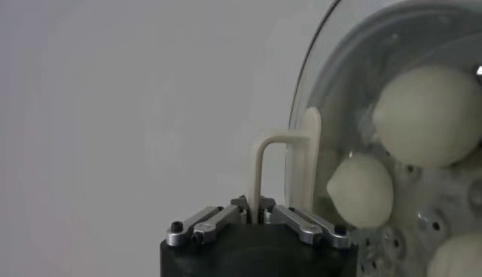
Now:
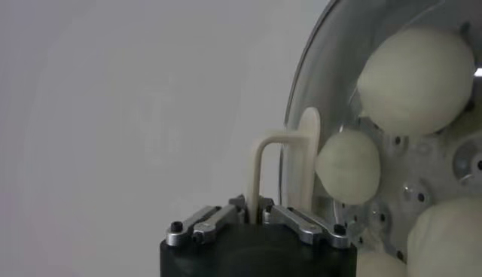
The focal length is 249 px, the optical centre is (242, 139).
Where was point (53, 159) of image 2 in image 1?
[74, 175]
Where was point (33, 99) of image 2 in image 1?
[57, 118]
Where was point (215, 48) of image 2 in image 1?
[231, 68]
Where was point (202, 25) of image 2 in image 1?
[218, 47]
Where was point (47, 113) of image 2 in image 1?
[69, 131]
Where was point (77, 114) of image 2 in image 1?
[97, 132]
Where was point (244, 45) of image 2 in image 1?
[258, 65]
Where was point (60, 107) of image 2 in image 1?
[82, 125]
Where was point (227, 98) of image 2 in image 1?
[242, 115]
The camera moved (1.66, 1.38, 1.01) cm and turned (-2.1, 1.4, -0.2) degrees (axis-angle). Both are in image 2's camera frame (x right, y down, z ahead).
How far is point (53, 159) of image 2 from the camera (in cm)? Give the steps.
In image 1: (74, 175)
Lens distortion: small
Corrected for the turn = (74, 175) rotated by (2.1, -1.4, 0.2) degrees = (66, 166)
Shift in x = 66 - 53 = 13 px
Pixels from centre = 66 - 242 = -176 px
Depth = (focal length * move right - pixels from centre * move ahead) / shift = (249 * 1.66 - (-176) * 1.01) / 13 = (413.34 - (-177.76)) / 13 = 591.1 / 13 = 45.5 cm
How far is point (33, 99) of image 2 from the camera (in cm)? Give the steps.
In image 1: (57, 118)
Lens distortion: small
Corrected for the turn = (57, 118) rotated by (2.1, -1.4, 0.2) degrees = (47, 108)
Shift in x = 47 - 33 = 14 px
Pixels from centre = 47 - 242 = -195 px
Depth = (focal length * move right - pixels from centre * move ahead) / shift = (249 * 1.66 - (-195) * 1.01) / 14 = (413.34 - (-196.95)) / 14 = 610.29 / 14 = 43.6 cm
